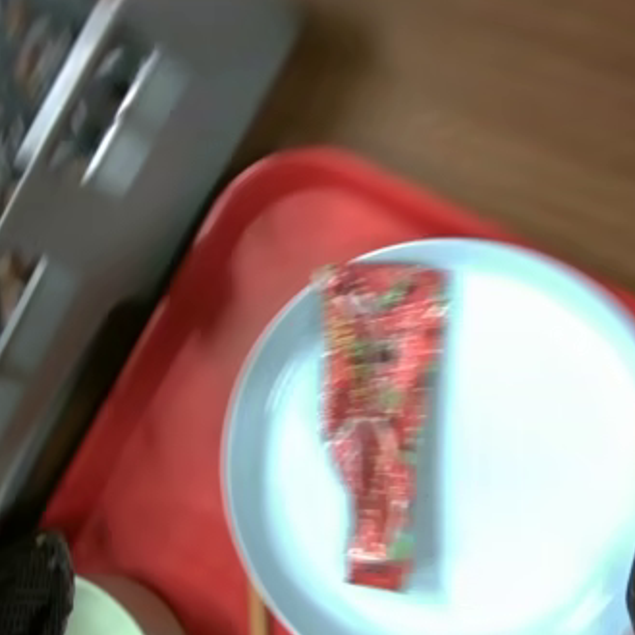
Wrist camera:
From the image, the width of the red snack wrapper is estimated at 1.6 in.
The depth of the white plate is 10.1 in.
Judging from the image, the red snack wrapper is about 5.3 in long.
